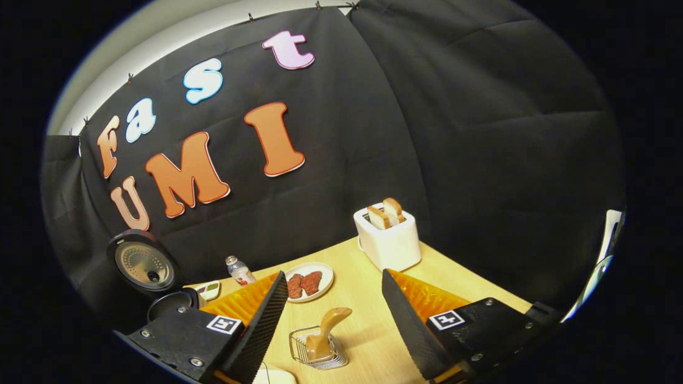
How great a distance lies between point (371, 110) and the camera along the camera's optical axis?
0.756 m

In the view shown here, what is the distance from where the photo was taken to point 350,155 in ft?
2.556

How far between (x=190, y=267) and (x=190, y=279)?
0.365 ft

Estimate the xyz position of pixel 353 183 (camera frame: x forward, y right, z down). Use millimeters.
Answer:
(810, 49, -39)

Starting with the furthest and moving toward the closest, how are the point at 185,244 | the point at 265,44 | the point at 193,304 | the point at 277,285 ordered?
1. the point at 185,244
2. the point at 265,44
3. the point at 193,304
4. the point at 277,285

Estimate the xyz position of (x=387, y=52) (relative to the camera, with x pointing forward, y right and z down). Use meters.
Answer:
(0.666, 0.223, -0.718)

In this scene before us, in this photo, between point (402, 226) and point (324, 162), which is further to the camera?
point (324, 162)

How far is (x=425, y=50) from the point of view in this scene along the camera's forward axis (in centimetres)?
51.6

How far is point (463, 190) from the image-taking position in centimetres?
68.1

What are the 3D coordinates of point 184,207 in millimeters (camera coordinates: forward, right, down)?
(634, -661, 82)

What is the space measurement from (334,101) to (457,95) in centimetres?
48.6

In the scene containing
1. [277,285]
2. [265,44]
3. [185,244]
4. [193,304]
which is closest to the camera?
[277,285]

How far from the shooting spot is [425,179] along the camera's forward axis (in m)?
0.848

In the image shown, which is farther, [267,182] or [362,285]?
[267,182]

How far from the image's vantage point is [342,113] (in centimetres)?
73.8

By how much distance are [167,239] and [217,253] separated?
28.7 cm

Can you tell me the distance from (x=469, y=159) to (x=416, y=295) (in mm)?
694

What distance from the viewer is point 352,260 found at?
0.621 metres

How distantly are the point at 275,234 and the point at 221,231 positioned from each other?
0.789 feet

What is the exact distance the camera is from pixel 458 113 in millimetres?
565

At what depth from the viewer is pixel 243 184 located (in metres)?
0.695

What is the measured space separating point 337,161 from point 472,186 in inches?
21.72
